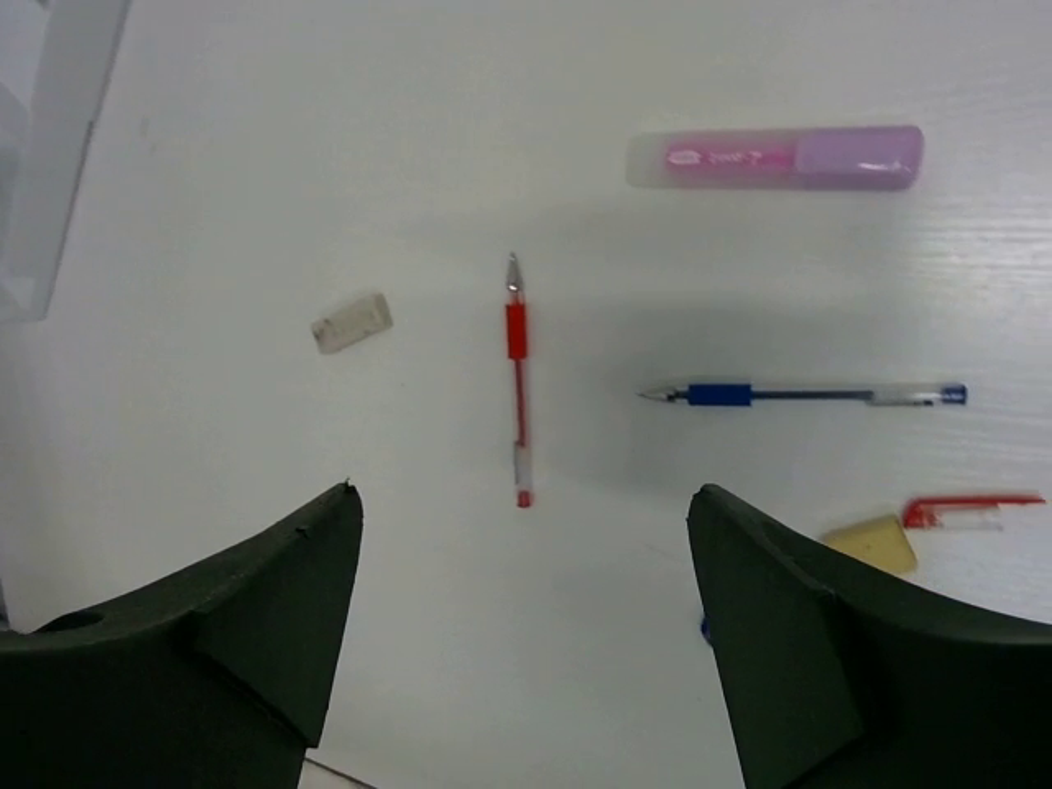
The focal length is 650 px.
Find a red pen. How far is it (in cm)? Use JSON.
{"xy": [516, 295], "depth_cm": 34.1}
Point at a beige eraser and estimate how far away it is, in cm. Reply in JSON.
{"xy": [878, 543], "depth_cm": 28.0}
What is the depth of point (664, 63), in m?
0.289
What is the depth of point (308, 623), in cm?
11.2
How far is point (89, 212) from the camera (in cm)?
49.4
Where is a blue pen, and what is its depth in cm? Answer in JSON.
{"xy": [740, 395], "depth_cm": 29.8}
